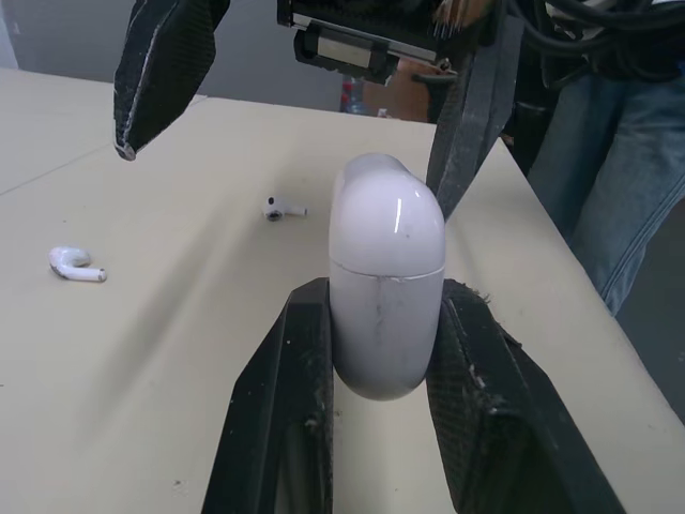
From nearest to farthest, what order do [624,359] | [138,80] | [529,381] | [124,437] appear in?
[529,381] → [138,80] → [124,437] → [624,359]

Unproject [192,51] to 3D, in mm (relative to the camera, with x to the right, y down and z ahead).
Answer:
(-38, -52, 106)

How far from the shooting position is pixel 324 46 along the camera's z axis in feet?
0.447

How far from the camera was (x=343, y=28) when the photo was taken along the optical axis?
0.426 ft

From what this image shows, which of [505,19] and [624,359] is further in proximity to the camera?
[624,359]

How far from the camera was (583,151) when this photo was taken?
2.788ft

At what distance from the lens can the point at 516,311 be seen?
22.6 cm

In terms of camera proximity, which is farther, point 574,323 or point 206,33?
point 574,323

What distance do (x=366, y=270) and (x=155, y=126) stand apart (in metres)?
0.066

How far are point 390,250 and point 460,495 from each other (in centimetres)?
4.2

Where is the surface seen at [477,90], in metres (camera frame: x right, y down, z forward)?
(0.033, -0.041, 0.102)

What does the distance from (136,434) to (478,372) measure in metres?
0.133

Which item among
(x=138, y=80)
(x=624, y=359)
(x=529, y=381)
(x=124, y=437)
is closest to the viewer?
(x=529, y=381)

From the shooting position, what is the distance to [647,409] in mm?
175

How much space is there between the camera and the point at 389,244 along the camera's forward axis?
0.066 metres

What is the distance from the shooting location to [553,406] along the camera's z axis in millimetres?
61

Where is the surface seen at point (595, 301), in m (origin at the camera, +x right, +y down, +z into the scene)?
(0.148, 0.026, 0.241)

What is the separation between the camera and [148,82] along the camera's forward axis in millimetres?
93

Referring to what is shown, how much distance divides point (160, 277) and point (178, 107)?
0.138 m

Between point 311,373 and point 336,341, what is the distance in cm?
1.3

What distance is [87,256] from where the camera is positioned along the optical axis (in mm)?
223

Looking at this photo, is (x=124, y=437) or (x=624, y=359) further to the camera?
(x=624, y=359)

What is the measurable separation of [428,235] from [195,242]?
8.41 inches
